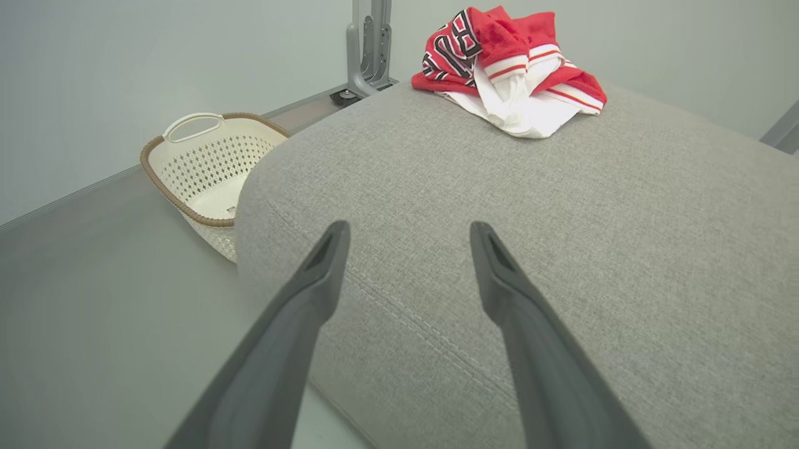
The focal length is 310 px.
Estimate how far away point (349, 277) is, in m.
0.20
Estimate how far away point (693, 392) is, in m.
0.15
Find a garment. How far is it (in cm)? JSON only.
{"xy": [497, 67], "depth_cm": 28.1}
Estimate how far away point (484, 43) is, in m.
0.28
